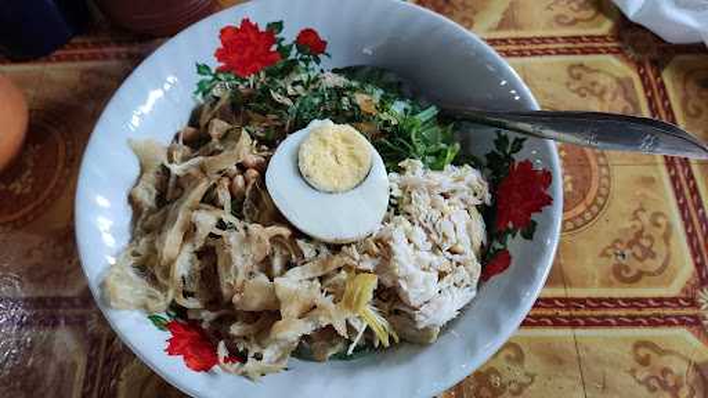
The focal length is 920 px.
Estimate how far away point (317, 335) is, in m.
0.345
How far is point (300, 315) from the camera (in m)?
0.336
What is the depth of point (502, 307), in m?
0.342
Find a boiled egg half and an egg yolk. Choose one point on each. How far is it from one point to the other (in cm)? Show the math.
Boiled egg half: pixel (329, 183), depth ≈ 35.6 cm
Egg yolk: pixel (335, 158), depth ≈ 35.9 cm
Difference in the image plane ≈ 1.0 cm
Depth difference = 35.9 - 35.6 = 0.3 cm
Total distance = √(difference in the image plane² + depth difference²) = √(1.0² + 0.3²) = 1.0 cm
